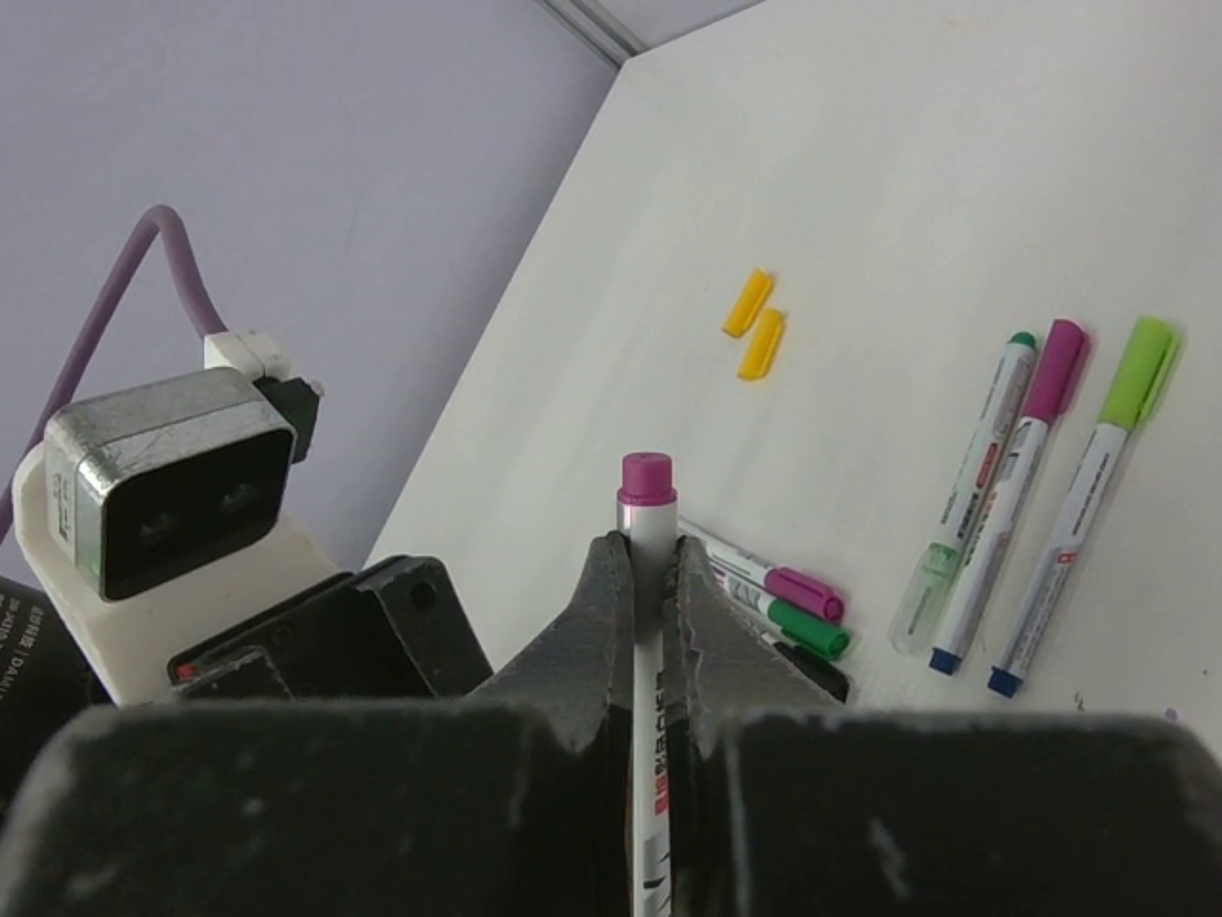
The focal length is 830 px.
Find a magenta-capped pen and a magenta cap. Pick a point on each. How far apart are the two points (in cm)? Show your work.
Magenta-capped pen: pixel (781, 581), depth ≈ 36.3 cm
Magenta cap: pixel (1062, 358), depth ≈ 30.5 cm
Offset in the image plane ≈ 13.2 cm
Depth offset = 36.3 − 30.5 = 5.8 cm
Total distance = √(offset in the image plane² + depth offset²) = √(13.2² + 5.8²) = 14.4 cm
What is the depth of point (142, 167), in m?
0.663
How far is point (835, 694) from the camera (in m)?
0.321
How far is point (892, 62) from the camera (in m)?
0.481
